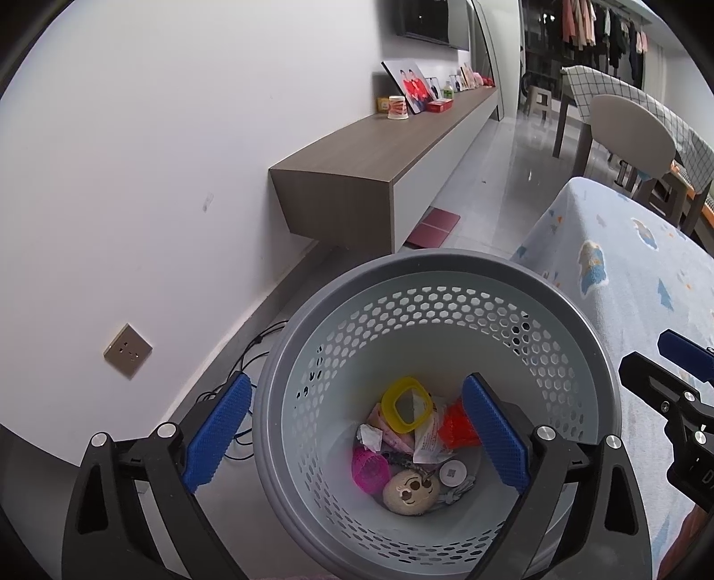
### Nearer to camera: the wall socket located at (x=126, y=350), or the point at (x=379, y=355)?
point at (x=379, y=355)

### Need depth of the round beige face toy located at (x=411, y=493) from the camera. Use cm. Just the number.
27.3

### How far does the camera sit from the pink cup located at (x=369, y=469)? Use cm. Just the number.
30.2

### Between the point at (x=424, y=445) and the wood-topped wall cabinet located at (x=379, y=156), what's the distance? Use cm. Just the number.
57.0

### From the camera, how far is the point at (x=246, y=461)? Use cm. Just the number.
50.4

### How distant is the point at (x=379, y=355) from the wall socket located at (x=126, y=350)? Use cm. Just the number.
49.3

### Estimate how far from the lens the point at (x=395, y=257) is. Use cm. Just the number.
23.0

